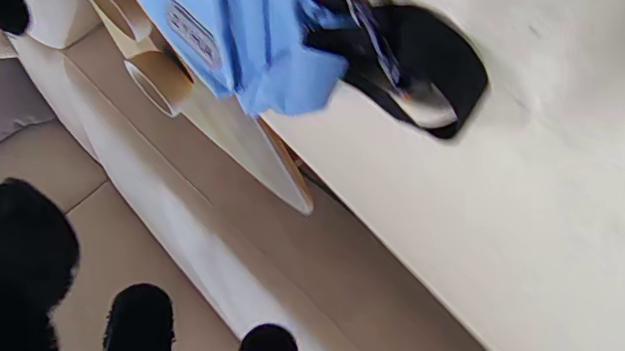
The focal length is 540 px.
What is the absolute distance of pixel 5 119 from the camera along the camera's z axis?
73.5 cm

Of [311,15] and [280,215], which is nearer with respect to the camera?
[311,15]

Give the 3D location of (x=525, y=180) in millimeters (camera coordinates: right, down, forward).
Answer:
(109, 3, 286)

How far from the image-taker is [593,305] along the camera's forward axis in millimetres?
310

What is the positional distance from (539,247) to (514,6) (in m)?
0.16

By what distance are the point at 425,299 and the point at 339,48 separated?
35.3 centimetres

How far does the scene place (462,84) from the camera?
23.5 centimetres

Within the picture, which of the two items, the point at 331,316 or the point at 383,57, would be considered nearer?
the point at 383,57

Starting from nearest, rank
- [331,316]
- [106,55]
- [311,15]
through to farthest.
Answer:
[311,15] < [331,316] < [106,55]

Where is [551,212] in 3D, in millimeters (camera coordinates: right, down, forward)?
(122, 19, 284)

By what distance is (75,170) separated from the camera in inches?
27.50

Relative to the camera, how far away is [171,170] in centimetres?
66.9

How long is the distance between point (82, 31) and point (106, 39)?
41mm

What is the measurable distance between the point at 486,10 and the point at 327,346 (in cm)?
39.7

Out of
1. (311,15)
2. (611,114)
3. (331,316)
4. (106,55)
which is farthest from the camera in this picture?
(106,55)

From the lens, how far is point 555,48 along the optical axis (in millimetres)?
207

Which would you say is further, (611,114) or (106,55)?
(106,55)

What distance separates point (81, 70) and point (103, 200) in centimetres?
21.6

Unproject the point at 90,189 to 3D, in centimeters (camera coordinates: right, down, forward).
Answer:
(-28.5, 1.8, 67.9)

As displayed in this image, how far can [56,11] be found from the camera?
0.80m

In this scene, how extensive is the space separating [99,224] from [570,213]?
53.9 cm

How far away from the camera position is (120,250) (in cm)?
62.7

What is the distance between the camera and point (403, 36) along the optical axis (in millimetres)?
253
